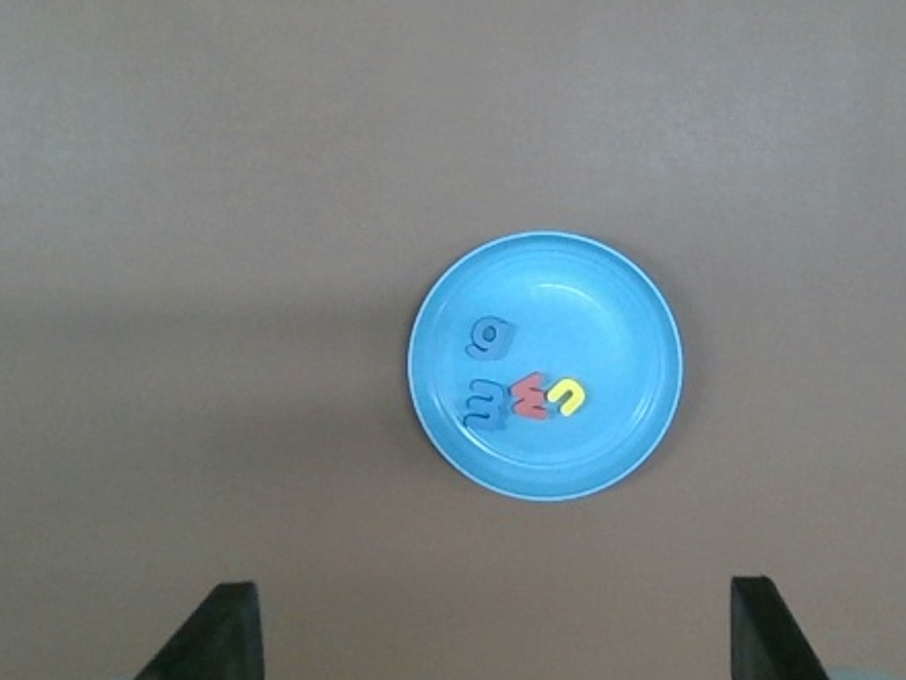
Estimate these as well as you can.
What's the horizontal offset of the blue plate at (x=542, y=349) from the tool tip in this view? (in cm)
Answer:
Right by 0.9 centimetres.
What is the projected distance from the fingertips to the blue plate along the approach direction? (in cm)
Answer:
42.4 centimetres.
